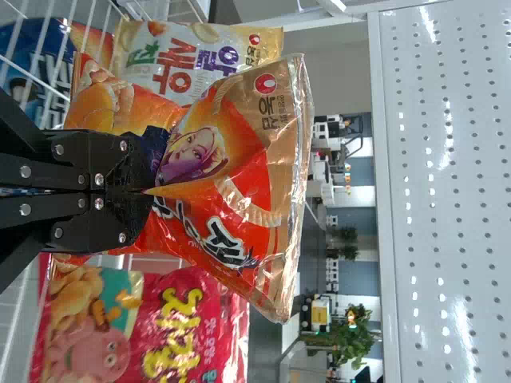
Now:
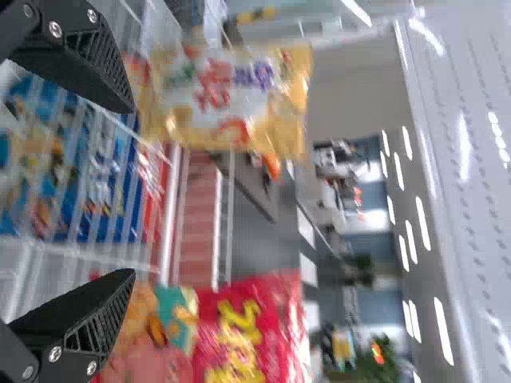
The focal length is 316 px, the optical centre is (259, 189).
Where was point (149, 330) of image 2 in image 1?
[92, 313]
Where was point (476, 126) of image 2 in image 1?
[431, 131]
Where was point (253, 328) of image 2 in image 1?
[194, 314]
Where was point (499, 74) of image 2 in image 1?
[461, 79]
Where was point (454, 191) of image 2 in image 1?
[401, 194]
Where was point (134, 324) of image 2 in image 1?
[77, 305]
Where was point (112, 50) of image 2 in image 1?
moved
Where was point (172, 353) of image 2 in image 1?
[112, 334]
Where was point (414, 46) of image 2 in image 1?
[385, 40]
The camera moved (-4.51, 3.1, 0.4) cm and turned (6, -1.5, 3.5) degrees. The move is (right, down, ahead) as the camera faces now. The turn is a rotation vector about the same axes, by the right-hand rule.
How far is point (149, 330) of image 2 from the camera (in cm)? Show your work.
In image 1: (92, 313)
Lens distortion: small
Without the rotation = (92, 313) rotated by (-6, 1.5, -3.5) degrees = (104, 361)
Shift in x = 104 - 149 = -45 px
Pixels from centre = 104 - 259 = -155 px
Depth = (focal length * move right - pixels from centre * move ahead) / shift = (316 * (-4.51) - (-155) * 0.4) / (-45) = (-1425.16 - (-62)) / (-45) = -1363.16 / (-45) = 30.3 cm
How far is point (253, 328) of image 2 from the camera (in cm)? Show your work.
In image 1: (194, 314)
Lens distortion: small
Without the rotation = (194, 314) rotated by (-6, 1.5, -3.5) degrees = (209, 357)
Shift in x = 209 - 253 = -44 px
Pixels from centre = 209 - 259 = -50 px
Depth = (focal length * move right - pixels from centre * move ahead) / shift = (316 * (-4.51) - (-50) * 0.4) / (-44) = (-1425.16 - (-20)) / (-44) = -1405.16 / (-44) = 31.9 cm
